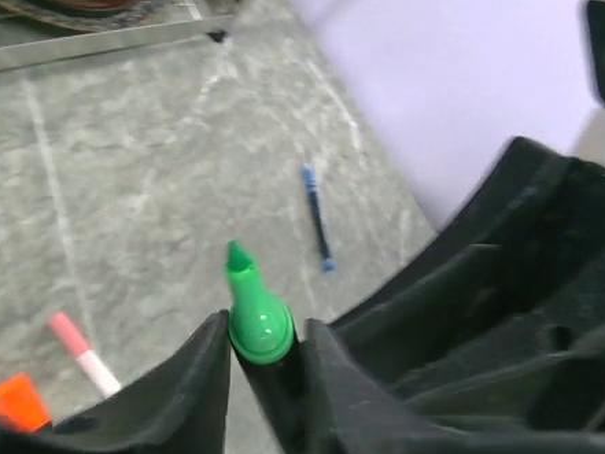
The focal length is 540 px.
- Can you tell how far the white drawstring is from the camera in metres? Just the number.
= can't see any white drawstring
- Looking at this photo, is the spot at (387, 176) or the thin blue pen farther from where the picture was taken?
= spot at (387, 176)
